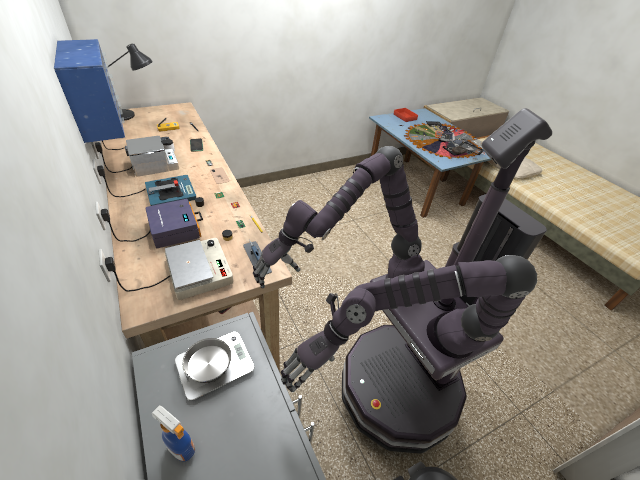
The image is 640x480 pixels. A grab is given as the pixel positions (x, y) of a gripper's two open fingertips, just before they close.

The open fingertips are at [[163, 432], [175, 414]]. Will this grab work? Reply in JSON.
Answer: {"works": true}

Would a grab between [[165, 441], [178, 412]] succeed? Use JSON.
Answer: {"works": true}

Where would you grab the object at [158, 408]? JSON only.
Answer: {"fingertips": [[162, 432], [178, 415]]}

